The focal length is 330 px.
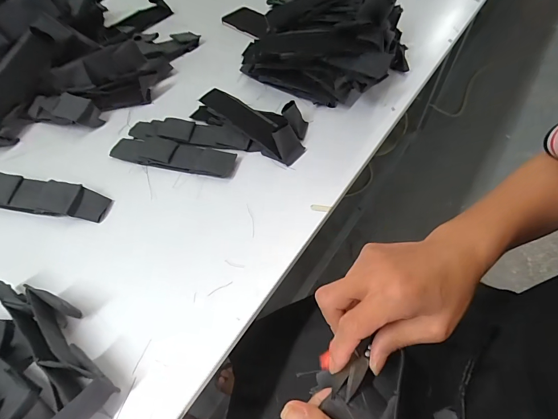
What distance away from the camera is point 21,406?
283mm

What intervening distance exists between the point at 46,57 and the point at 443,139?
1.64 metres

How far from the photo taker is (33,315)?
33.4 cm

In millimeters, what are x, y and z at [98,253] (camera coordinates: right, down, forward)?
(-236, 58, 427)

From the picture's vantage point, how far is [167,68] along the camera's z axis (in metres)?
0.67

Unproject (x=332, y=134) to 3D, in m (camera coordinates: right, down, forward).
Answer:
(0.089, -0.123, 0.536)

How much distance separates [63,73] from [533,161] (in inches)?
28.26

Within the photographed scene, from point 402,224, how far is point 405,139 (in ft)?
1.26

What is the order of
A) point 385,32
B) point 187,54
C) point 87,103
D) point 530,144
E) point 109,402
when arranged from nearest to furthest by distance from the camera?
point 109,402 → point 385,32 → point 87,103 → point 187,54 → point 530,144

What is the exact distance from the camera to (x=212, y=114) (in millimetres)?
551

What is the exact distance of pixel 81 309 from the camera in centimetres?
38.3

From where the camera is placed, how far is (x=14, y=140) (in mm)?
569

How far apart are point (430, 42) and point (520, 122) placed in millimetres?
726

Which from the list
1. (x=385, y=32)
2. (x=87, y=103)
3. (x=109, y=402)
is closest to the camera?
(x=109, y=402)

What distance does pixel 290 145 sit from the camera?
19.56 inches

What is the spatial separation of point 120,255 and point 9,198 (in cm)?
19.6

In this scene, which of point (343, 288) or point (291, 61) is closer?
point (343, 288)

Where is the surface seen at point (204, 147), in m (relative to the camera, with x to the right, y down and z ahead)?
(-0.118, -0.098, 0.517)

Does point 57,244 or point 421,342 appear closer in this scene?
point 421,342

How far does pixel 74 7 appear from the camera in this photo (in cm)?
61.9

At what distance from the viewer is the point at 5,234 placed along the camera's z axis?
454 mm

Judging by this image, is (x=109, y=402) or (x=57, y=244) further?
(x=57, y=244)

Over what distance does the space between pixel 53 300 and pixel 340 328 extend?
1.040 feet
